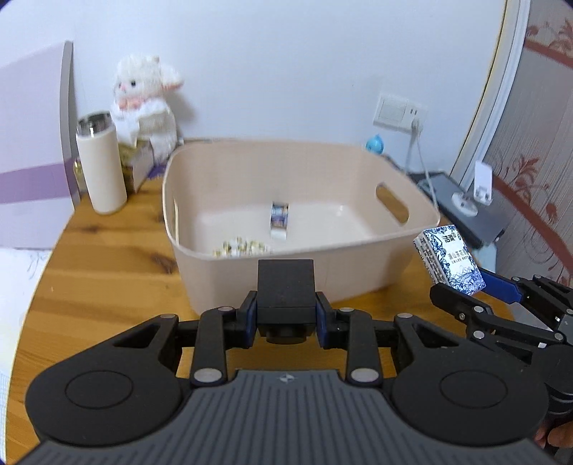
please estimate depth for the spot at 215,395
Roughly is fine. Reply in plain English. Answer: 5 cm or so.
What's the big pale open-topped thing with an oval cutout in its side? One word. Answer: Bin
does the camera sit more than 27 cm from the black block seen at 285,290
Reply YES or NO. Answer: NO
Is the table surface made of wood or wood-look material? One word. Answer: Yes
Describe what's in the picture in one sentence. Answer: A black gripper holds a dark block in front of a large pale open bin on a wooden table, with a white bottle and a plush toy behind it and another black gripper at the right holding a small patterned item.
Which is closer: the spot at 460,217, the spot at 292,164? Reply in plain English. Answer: It's the spot at 292,164.
